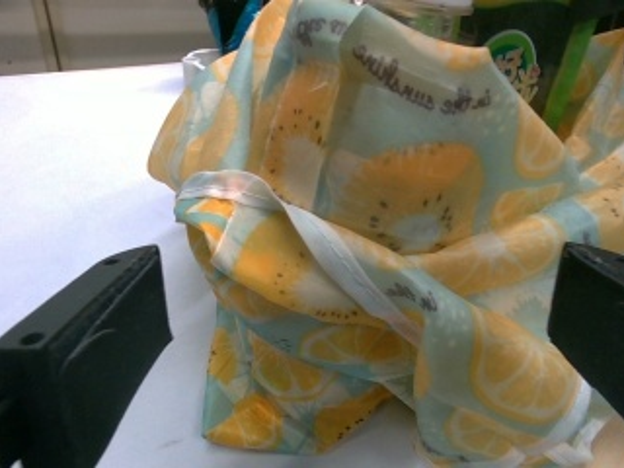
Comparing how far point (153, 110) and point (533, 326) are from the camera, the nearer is point (533, 326).
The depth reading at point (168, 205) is 27.5 cm.
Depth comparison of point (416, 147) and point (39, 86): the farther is point (39, 86).
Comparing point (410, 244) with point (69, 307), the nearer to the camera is point (69, 307).
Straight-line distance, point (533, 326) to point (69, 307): 12.5 cm.
